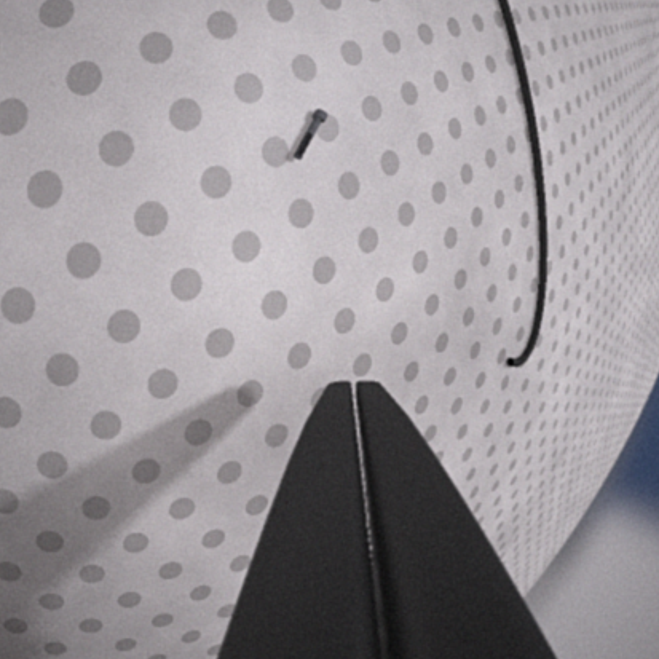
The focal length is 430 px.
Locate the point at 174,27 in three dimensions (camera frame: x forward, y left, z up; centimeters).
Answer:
(9.7, 4.4, 8.5)

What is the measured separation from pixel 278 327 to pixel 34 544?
114mm

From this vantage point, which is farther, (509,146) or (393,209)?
(509,146)

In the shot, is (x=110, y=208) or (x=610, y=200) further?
(x=610, y=200)

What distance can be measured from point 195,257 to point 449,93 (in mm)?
130

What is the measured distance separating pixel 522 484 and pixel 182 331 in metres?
0.32

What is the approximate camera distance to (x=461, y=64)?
0.543 ft

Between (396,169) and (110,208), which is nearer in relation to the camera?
(110,208)

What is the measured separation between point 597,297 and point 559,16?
0.23 m

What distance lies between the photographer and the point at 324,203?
0.469 feet

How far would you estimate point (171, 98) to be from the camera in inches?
4.07

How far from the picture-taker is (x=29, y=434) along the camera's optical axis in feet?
0.34

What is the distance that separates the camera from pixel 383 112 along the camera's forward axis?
0.483 ft

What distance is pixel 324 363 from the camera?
16.1cm

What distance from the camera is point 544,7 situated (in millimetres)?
198

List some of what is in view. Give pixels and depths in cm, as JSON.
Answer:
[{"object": "bolt", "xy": [310, 133], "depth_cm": 12.8}]

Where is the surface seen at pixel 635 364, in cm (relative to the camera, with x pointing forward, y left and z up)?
(50.8, -43.3, -5.5)

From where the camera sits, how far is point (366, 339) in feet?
0.56
